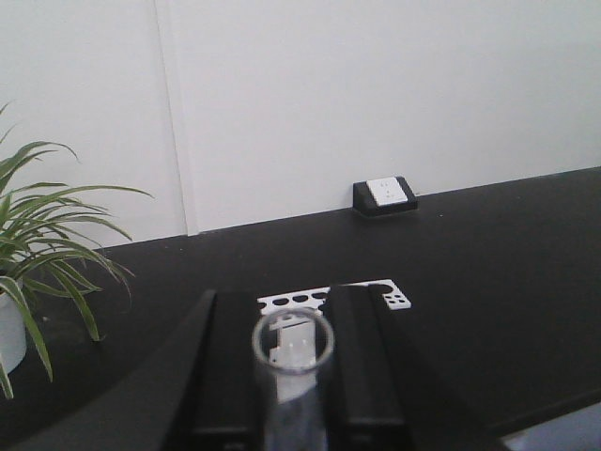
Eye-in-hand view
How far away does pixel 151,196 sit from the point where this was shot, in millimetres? It's roughly 1045 millimetres from the lens.
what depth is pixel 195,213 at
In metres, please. Roughly 1.113 metres from the viewpoint.
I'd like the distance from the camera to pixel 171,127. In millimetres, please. About 1034 millimetres.
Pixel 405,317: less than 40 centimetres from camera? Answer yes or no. no
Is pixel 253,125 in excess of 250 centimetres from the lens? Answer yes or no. no
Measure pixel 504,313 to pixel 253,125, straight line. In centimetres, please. It's about 65.8 centimetres.
